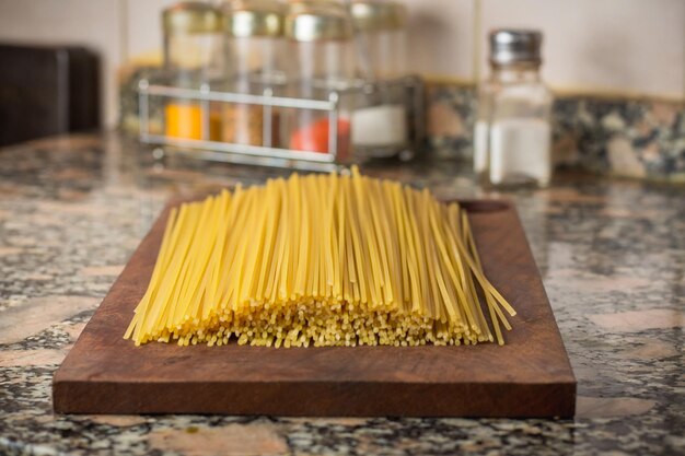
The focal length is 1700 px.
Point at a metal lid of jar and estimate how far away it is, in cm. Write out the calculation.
Pixel: (515, 46)
Opposite edges: (490, 47), (540, 46)
Span in the image = sqrt((540 - 490)^2 + (47 - 46)^2) = 50 px
Real span ≈ 3.1 cm
Depth = focal length * real span / span in the image = 1700 * 3.1 / 50 = 105.4 cm
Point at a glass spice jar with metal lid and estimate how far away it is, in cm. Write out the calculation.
Pixel: (513, 114)
Opposite edges: (511, 186), (515, 30)
Span in the image = sqrt((515 - 511)^2 + (186 - 30)^2) = 156 px
Real span ≈ 10.1 cm
Depth = focal length * real span / span in the image = 1700 * 10.1 / 156 = 110.1 cm
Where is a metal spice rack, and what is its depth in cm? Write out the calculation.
Pixel: (267, 106)
Opposite edges: (140, 128), (422, 119)
Span in the image = sqrt((422 - 140)^2 + (128 - 119)^2) = 282 px
Real span ≈ 19.2 cm
Depth = focal length * real span / span in the image = 1700 * 19.2 / 282 = 115.7 cm
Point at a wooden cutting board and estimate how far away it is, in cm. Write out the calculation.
Pixel: (333, 371)
Opposite edges: (57, 371), (560, 345)
Span in the image = sqrt((560 - 57)^2 + (371 - 345)^2) = 504 px
Real span ≈ 21.5 cm
Depth = focal length * real span / span in the image = 1700 * 21.5 / 504 = 72.5 cm
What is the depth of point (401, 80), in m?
1.178
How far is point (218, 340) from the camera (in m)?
0.748
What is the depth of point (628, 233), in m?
0.988
